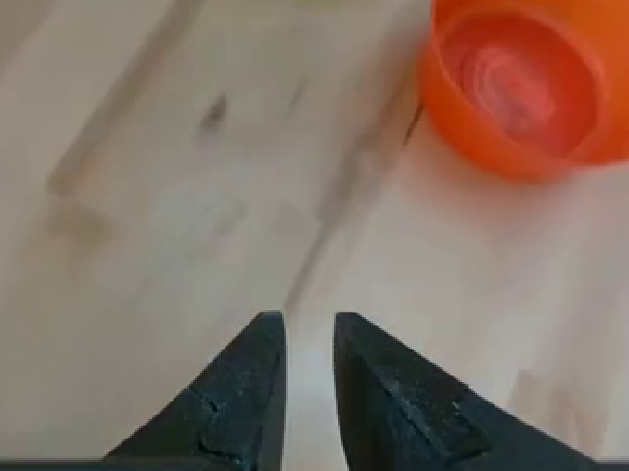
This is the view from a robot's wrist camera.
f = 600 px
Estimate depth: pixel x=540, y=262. 11.3 in
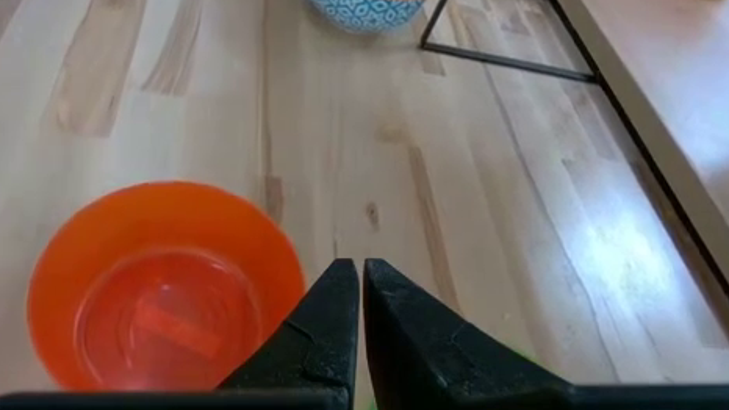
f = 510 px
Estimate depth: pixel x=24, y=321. 9.0 in
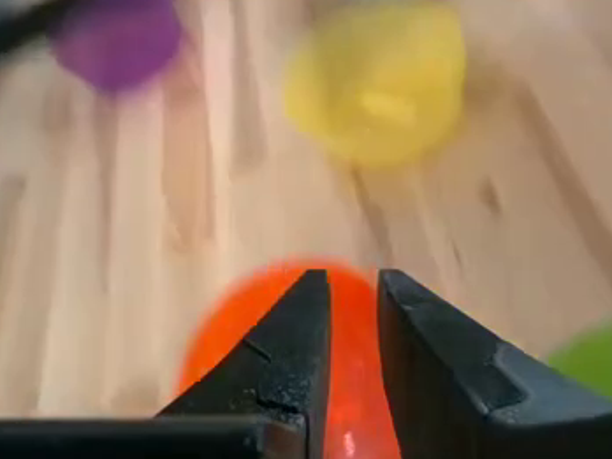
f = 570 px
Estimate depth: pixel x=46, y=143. 20.5 in
